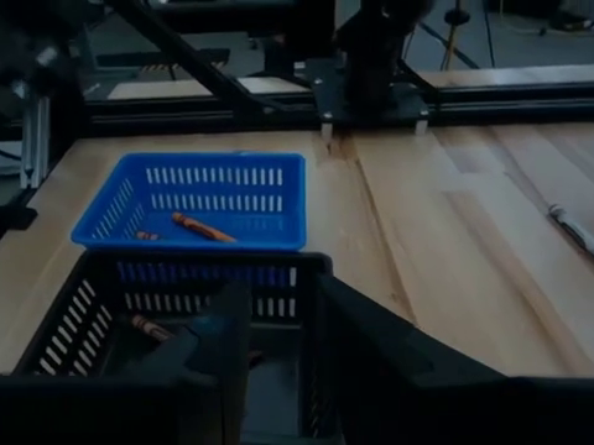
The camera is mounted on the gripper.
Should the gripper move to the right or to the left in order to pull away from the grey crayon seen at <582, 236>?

left

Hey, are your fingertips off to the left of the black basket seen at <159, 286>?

No.

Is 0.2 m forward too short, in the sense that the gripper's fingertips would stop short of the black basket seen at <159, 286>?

No.

